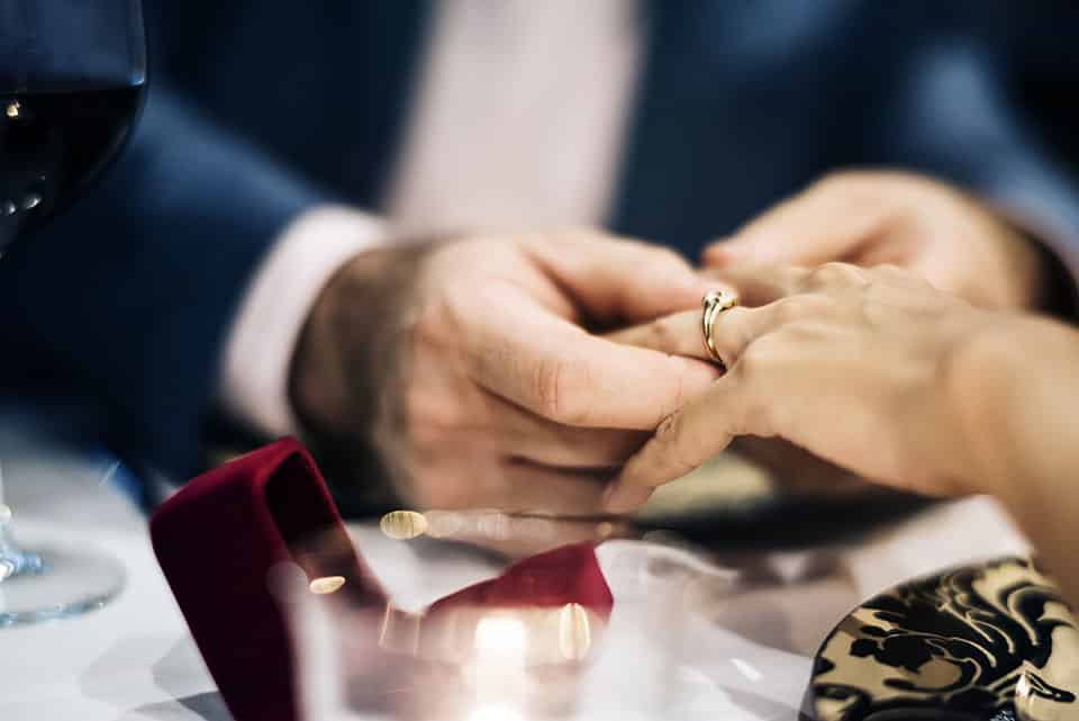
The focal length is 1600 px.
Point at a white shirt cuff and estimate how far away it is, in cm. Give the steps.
Location: (286, 312)
Edge pixels: (236, 417), (337, 206)
Size in pixels = √((337 - 236)² + (417 - 206)²) = 234 px
Actual size ≈ 8.8 cm
Distance = focal length × actual size / size in pixels = 1600 × 8.8 / 234 = 60.2 cm
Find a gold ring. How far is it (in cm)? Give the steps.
Location: (710, 316)
Edge pixels: (718, 290), (719, 368)
Size in pixels = √((719 - 718)² + (368 - 290)²) = 78 px
Actual size ≈ 2.0 cm
Distance = focal length × actual size / size in pixels = 1600 × 2.0 / 78 = 41.0 cm
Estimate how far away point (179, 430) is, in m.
0.587
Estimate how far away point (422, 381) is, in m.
0.477
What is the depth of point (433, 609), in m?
0.405
